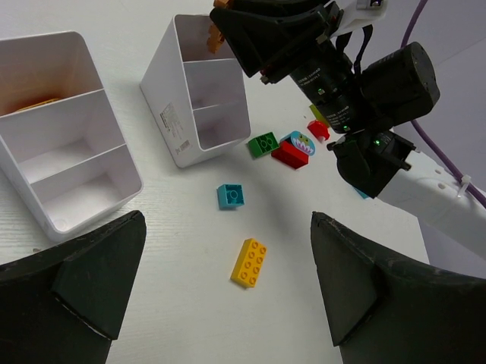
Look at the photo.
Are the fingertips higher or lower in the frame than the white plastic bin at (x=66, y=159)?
lower
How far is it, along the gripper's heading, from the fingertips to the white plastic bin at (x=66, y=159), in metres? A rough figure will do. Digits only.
0.16
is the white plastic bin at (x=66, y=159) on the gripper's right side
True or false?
false
